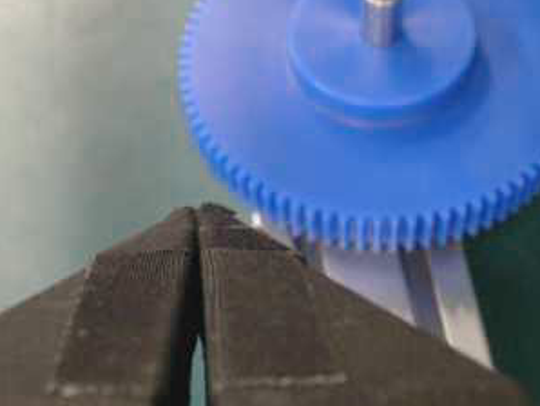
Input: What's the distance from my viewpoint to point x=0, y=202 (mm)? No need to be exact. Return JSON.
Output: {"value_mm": 392}
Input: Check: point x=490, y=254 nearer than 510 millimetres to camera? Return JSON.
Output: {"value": true}
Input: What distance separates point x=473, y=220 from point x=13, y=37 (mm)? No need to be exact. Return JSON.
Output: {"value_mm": 197}
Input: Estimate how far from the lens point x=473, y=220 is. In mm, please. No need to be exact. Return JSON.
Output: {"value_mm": 321}
